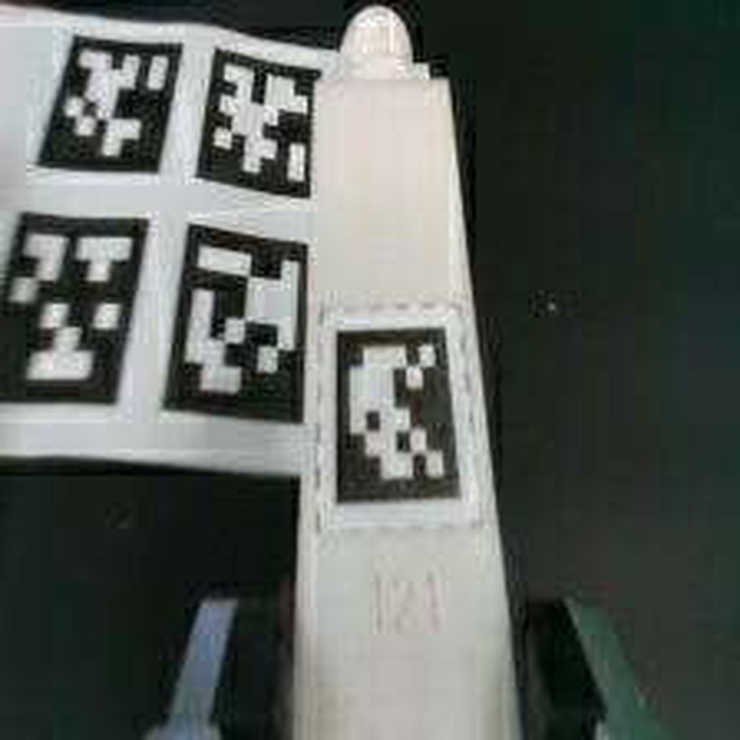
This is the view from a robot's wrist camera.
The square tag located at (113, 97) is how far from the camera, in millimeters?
222 millimeters
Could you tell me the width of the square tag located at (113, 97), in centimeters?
4.4 centimeters
